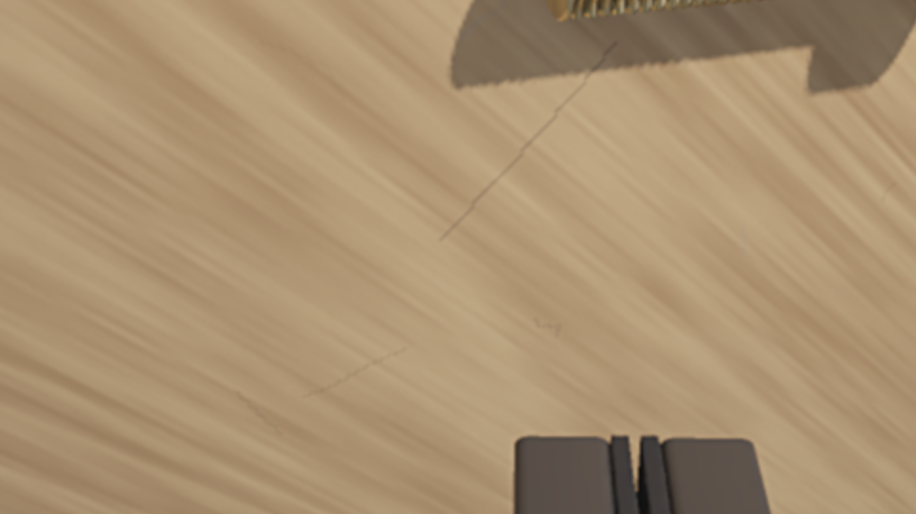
### To center the gripper on point (818, 490), go left or right? Answer in a sentence.
I'd say right.

### Please say whether point (12, 190) lies to the right of the robot's hand. Return a boolean.
false

### How far does the camera sit from point (818, 490) (centimeters)? Tell me briefly.
32.7 cm, roughly.

### Would the hand remain short of point (12, 190) following a 9 cm forward move along its axis? Return a boolean.
true

